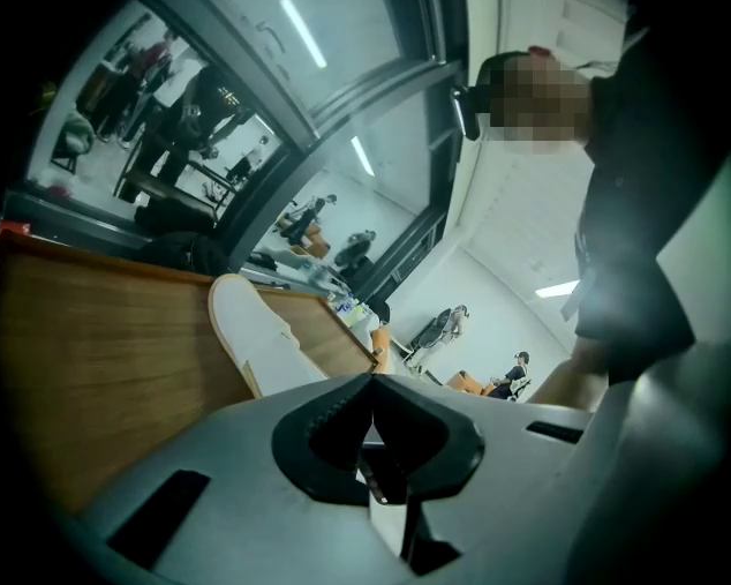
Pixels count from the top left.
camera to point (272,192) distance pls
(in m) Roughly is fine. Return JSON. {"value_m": 0.5}
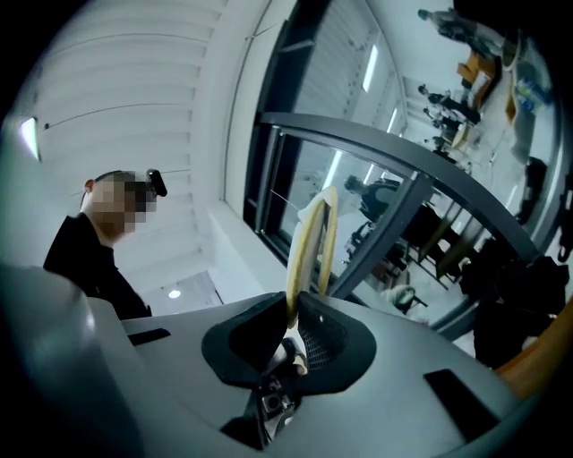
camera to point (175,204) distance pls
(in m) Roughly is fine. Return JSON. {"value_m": 1.3}
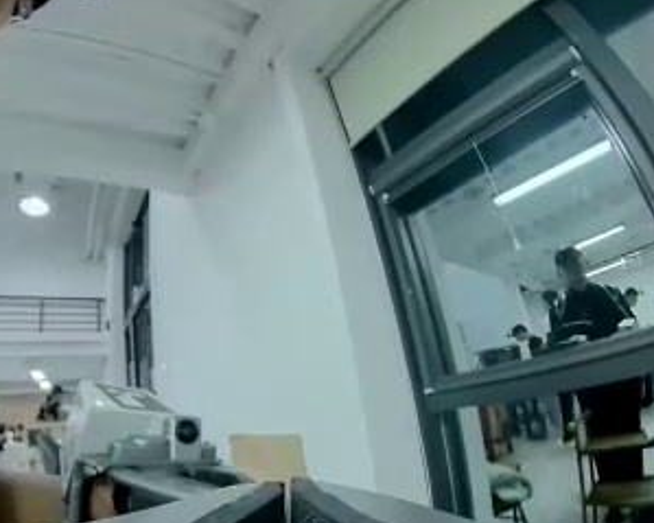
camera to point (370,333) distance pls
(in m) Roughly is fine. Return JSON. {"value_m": 1.0}
